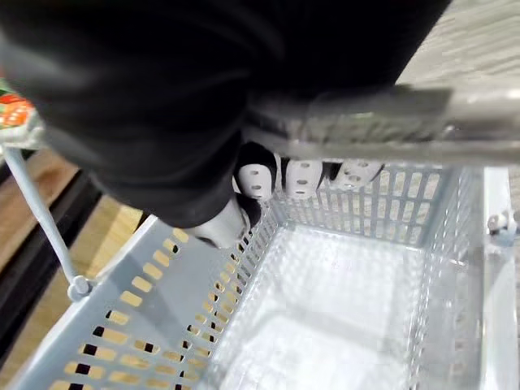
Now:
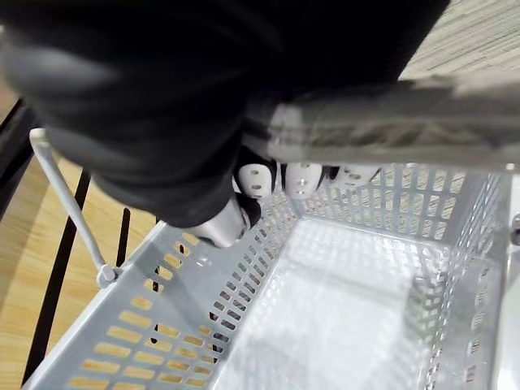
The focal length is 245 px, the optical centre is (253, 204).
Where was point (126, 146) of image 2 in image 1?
on the gripper
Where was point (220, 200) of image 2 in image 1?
on the gripper
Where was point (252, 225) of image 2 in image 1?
on the gripper
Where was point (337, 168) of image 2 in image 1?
on the gripper
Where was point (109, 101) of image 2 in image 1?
on the gripper
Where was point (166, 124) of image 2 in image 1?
on the gripper
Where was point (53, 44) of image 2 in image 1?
on the gripper
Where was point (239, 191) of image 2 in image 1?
on the gripper
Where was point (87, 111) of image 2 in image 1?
on the gripper
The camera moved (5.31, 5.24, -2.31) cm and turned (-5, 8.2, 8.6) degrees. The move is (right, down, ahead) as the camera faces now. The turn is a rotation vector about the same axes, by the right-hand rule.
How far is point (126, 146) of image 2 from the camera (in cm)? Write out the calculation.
In image 1: it moves with the camera, so can't triangulate
Depth by eye ≈ 5.4 cm
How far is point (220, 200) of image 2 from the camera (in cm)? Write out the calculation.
In image 1: it moves with the camera, so can't triangulate
Depth by eye ≈ 8.1 cm
